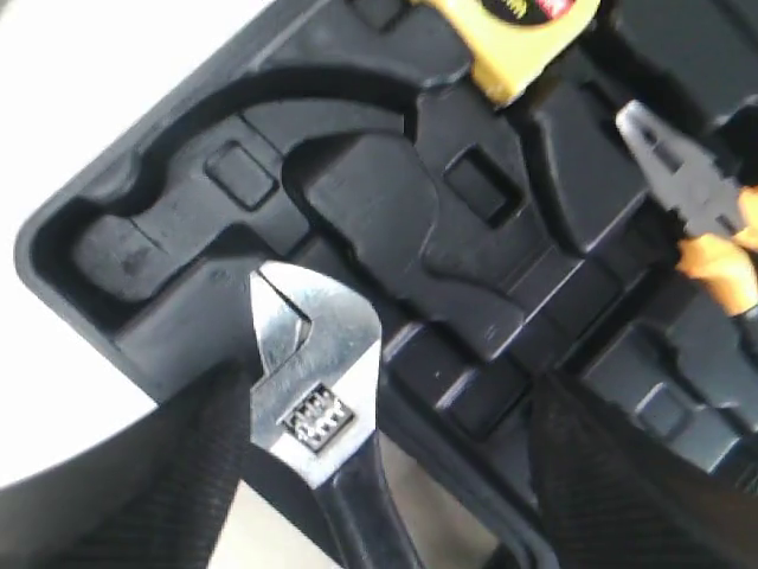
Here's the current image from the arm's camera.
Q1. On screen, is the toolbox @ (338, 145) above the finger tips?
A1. Yes.

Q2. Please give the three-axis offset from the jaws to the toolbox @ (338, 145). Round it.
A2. The toolbox @ (338, 145) is 0.01 m left, 0.04 m up and 0.09 m forward.

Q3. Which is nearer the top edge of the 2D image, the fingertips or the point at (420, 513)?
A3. The fingertips are closer to the top edge than the point at (420, 513).

